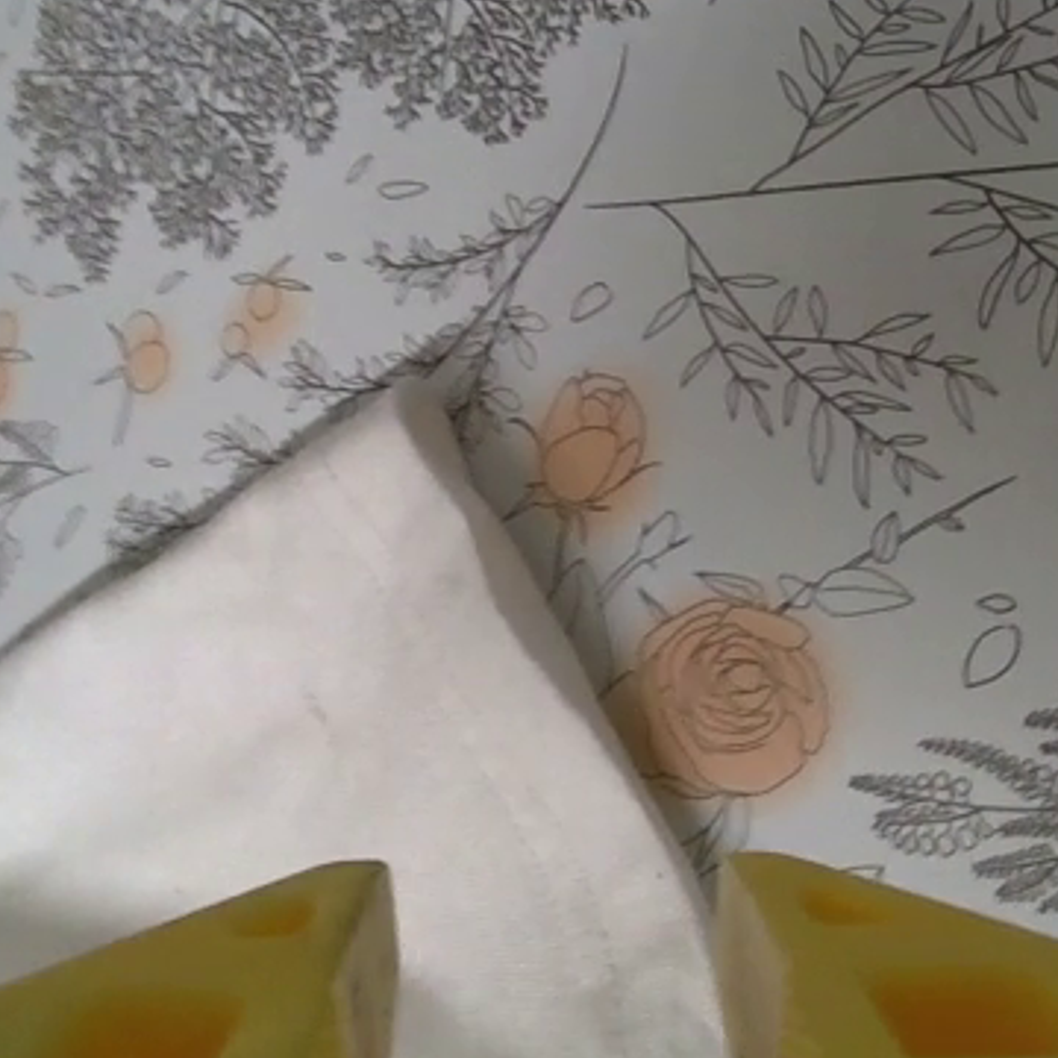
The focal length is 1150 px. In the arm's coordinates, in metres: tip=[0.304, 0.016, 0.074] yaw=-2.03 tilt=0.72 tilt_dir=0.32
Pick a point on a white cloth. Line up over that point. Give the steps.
White cloth: at (342, 677)
Spot straight below the gripper: (808, 768)
Gap right in the image ≈ -0.075 m
Gap up in the image ≈ 0.007 m
Image right, in the arm's axes = (cos(yaw), sin(yaw)) = (cos(-2.03), sin(-2.03)) = (-0.443, -0.896)
Image up, in the arm's axes = (-sin(yaw), cos(yaw)) = (0.896, -0.443)
Move = gap right × image right + gap up × image up = -0.075 × (-0.443, -0.896) + 0.007 × (0.896, -0.443) = (0.039, 0.064) m
Target = tip + move = (0.304, 0.016) + (0.039, 0.064) = (0.343, 0.080) m
Length of the move = √(0.039² + 0.064²) = 0.075 m
Lined up before moving (within 0.02 m)? 0.075 ≥ 0.02, so no
